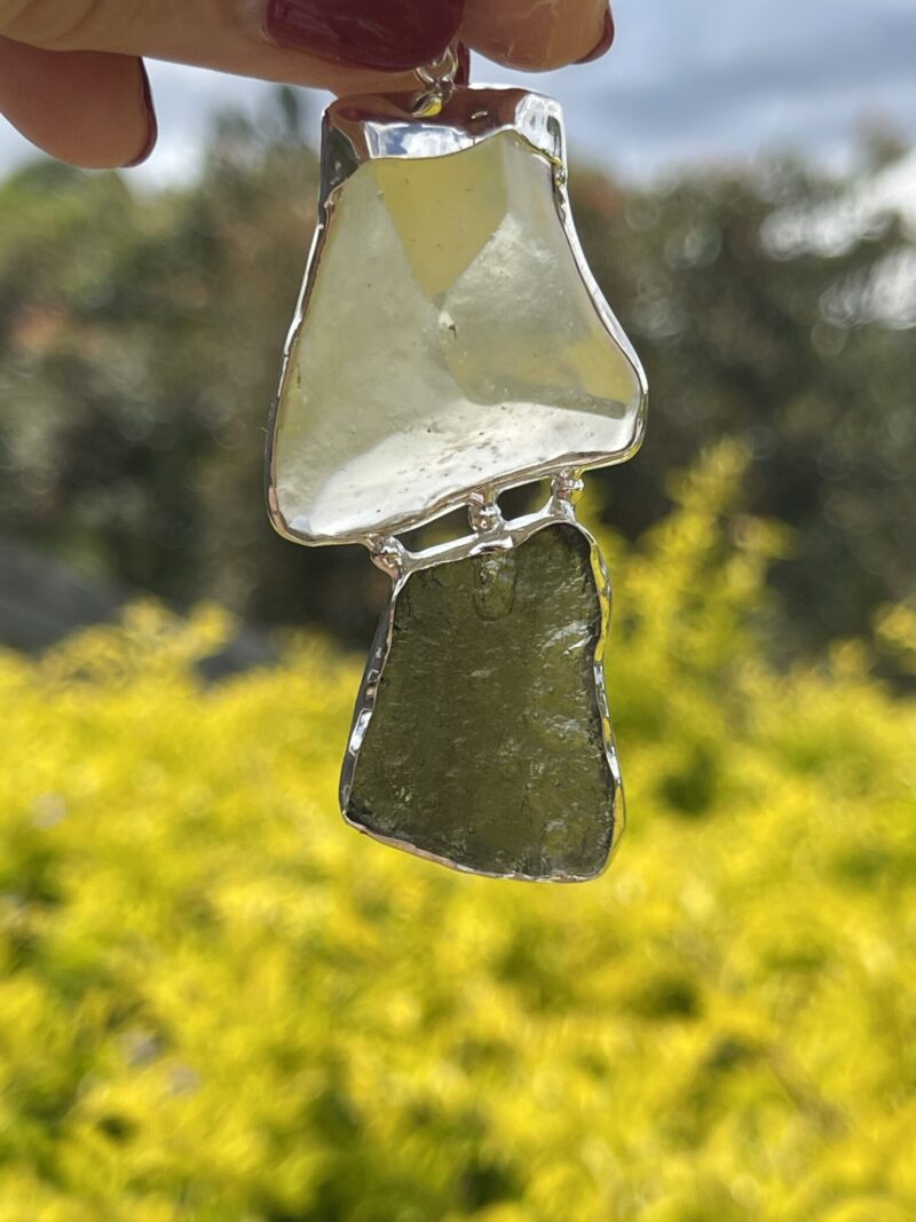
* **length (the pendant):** 0.06 meters
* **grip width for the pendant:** 0.03 meters
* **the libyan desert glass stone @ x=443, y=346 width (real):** 0.03 meters
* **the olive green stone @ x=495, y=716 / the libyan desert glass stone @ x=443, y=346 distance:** 0.03 meters
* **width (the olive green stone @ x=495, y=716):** 0.02 meters
